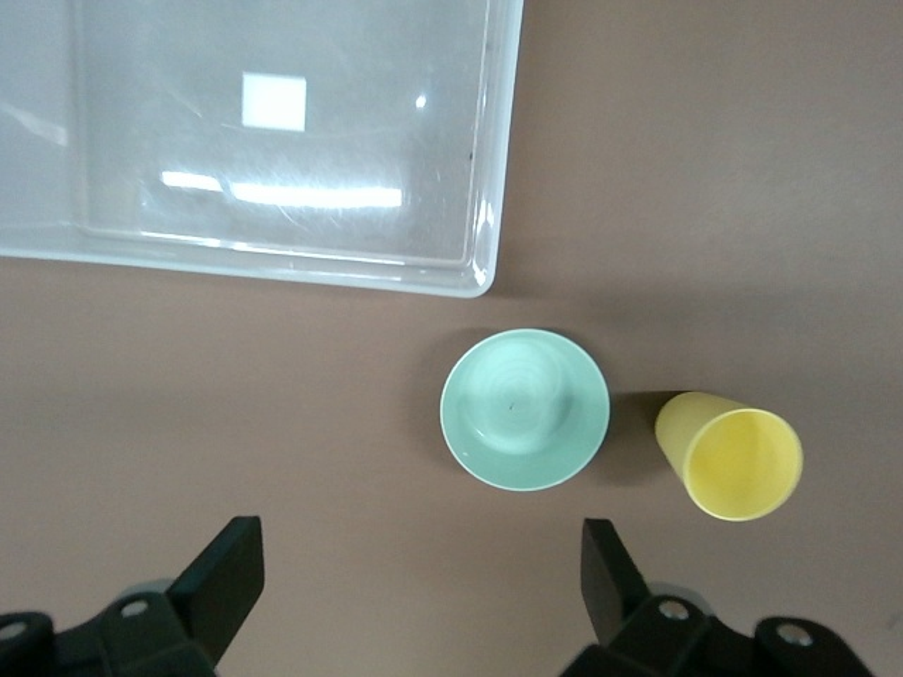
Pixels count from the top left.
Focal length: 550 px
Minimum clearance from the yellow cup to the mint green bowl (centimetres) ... 4 cm
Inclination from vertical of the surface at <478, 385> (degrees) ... 88°
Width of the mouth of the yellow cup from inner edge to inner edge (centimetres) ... 7 cm
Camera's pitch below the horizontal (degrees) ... 80°
